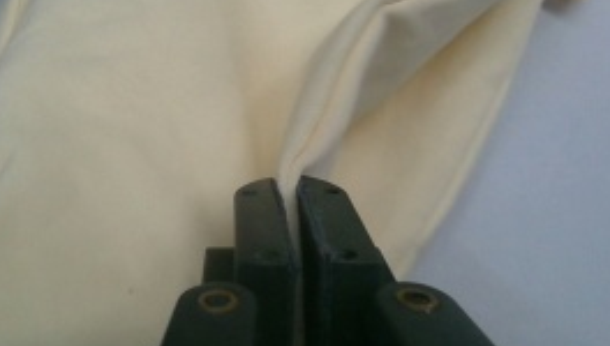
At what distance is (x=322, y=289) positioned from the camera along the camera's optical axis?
7.8cm

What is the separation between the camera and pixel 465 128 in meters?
0.17

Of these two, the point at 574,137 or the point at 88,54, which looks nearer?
the point at 88,54

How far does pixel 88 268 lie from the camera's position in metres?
0.13

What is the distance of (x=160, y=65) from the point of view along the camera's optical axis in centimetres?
16.4

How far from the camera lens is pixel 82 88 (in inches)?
6.18

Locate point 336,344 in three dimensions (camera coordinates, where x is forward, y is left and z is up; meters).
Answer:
(0.078, -0.005, -0.027)

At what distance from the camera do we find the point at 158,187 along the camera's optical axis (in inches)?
5.55

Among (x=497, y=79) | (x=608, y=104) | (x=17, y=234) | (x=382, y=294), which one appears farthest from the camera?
(x=608, y=104)

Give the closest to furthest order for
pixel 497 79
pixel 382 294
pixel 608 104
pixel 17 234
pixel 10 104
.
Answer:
pixel 382 294 → pixel 17 234 → pixel 10 104 → pixel 497 79 → pixel 608 104

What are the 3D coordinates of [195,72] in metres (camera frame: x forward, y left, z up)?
(0.165, 0.037, 0.033)

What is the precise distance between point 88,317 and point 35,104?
7.6 cm

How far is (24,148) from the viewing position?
14.6 centimetres

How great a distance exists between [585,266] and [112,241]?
0.479 feet

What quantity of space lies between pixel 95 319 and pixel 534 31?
19.1 centimetres

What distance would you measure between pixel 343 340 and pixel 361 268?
1.2 cm

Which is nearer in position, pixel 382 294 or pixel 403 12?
pixel 382 294

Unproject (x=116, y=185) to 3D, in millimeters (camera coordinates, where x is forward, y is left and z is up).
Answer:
(140, 55, -4)

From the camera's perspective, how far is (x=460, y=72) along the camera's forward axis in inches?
6.83

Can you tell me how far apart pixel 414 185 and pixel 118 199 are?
91 mm

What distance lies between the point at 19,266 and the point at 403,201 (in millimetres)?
114

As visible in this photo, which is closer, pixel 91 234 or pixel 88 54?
pixel 91 234

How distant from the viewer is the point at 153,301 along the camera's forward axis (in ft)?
0.41
